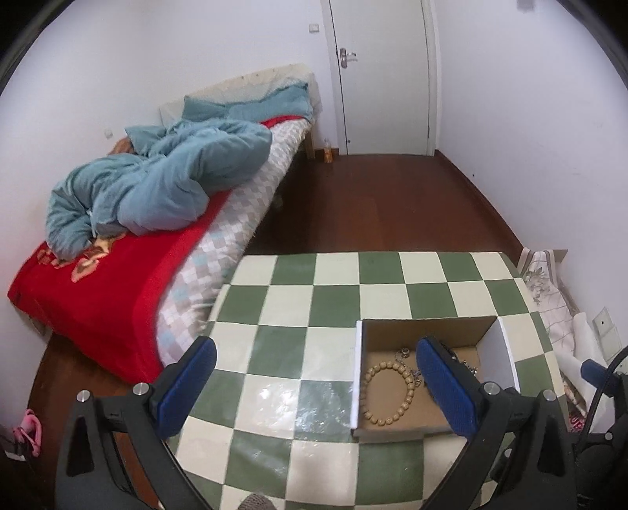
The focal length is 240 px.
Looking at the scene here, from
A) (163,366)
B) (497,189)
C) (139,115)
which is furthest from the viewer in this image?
(139,115)

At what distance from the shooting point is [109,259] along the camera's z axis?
1.521 feet

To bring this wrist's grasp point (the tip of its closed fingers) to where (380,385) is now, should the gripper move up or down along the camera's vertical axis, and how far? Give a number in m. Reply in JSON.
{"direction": "down", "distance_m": 0.111}

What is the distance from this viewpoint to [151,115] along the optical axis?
1684 millimetres

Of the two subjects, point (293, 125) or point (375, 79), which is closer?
point (293, 125)

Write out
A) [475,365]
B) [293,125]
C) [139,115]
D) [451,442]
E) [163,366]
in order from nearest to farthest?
1. [451,442]
2. [475,365]
3. [163,366]
4. [293,125]
5. [139,115]

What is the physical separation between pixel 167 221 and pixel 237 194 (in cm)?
24.9

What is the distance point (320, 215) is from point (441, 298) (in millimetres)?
1120

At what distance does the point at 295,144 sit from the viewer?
3.890 feet

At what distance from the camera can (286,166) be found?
967 millimetres

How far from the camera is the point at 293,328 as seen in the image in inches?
13.48

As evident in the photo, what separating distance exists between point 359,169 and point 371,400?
1.887m

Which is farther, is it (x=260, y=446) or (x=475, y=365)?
(x=475, y=365)

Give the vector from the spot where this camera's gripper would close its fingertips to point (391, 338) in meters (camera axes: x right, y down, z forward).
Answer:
(0.091, 0.053, 0.144)

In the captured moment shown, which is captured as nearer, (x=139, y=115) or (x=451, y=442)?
(x=451, y=442)

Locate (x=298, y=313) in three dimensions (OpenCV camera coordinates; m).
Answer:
(-0.026, 0.071, 0.360)

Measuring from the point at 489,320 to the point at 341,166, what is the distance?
6.295 feet

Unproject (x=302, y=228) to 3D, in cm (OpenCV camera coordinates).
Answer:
(-7.4, -20.8, 131.9)

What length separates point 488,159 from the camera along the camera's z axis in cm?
111.5

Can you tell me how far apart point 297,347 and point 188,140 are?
658mm

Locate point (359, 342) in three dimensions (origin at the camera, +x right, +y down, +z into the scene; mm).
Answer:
(45, 78, 237)

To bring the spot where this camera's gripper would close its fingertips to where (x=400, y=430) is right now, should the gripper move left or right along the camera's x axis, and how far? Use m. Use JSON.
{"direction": "right", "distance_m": 0.076}

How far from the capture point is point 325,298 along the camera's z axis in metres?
0.375

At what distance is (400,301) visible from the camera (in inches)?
13.84

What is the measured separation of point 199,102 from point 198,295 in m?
2.202

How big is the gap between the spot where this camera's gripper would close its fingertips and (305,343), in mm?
204

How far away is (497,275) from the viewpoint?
14.01 inches
